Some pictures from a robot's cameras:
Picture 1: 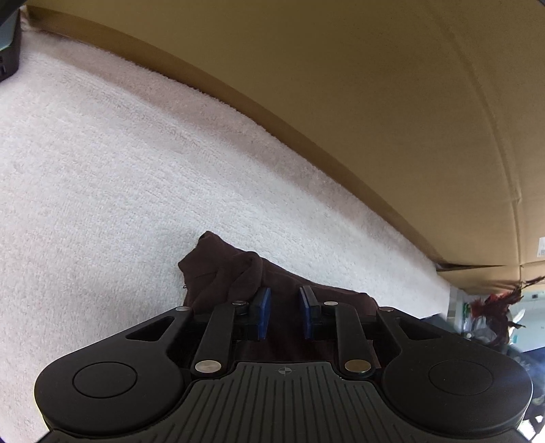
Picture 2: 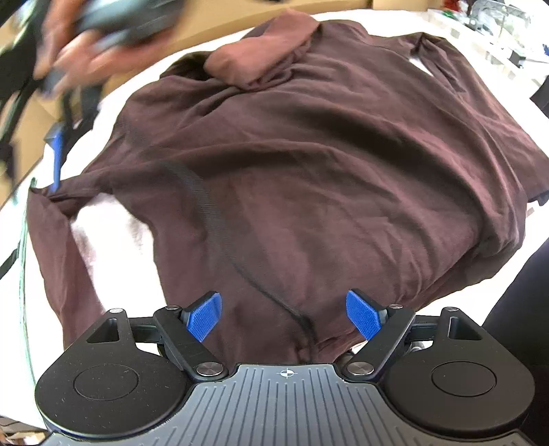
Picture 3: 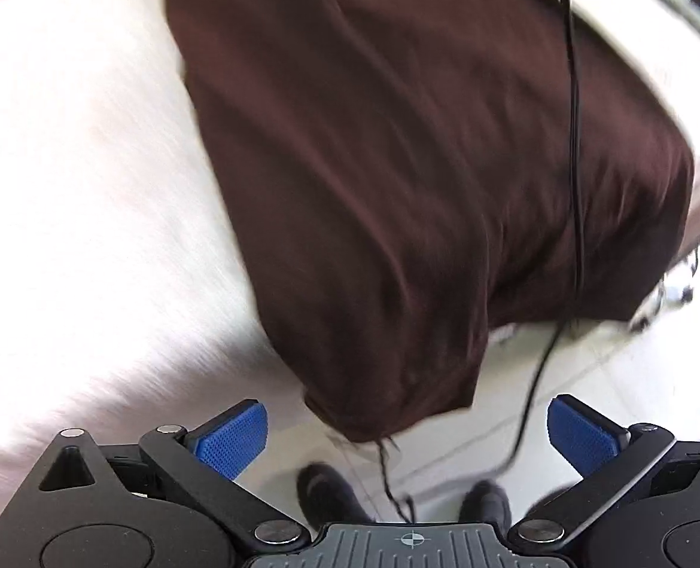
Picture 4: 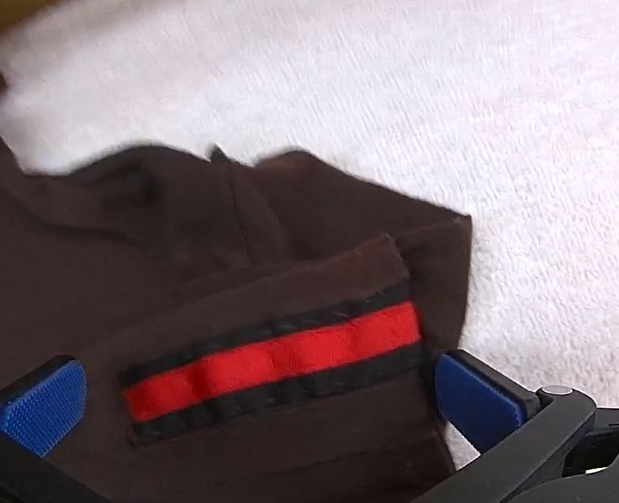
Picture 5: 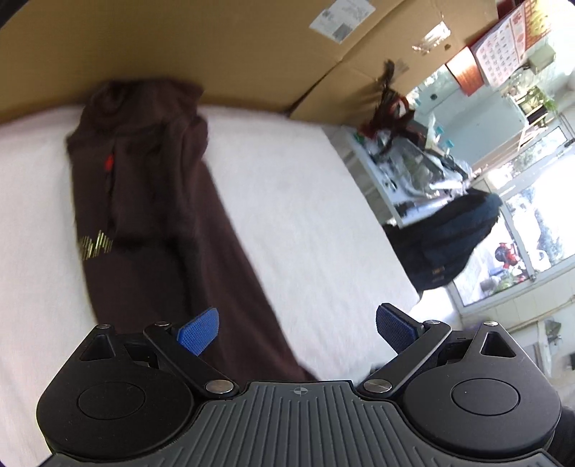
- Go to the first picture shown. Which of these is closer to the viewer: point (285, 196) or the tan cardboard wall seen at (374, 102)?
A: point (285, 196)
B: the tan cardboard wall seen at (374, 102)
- B
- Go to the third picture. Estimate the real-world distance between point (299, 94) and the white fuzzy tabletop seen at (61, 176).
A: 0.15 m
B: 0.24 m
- A
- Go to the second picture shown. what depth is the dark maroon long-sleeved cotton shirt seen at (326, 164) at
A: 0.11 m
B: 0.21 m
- B
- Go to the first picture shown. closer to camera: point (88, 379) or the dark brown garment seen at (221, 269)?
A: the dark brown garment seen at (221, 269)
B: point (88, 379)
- B
